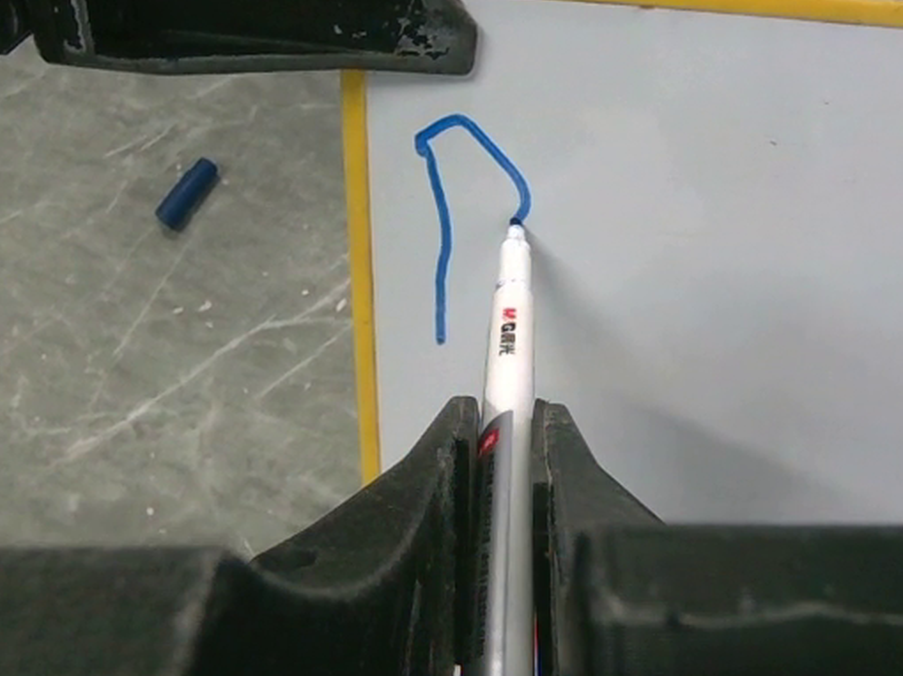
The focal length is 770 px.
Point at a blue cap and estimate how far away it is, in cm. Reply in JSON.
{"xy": [188, 193], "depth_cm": 40.3}
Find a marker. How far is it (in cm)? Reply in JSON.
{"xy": [507, 351], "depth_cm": 15.8}
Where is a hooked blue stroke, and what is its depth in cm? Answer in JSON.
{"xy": [445, 225], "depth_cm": 21.1}
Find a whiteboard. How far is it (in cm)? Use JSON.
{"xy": [877, 259], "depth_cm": 22.0}
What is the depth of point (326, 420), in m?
0.38
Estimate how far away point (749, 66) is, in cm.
18.8
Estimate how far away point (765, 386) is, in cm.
24.2
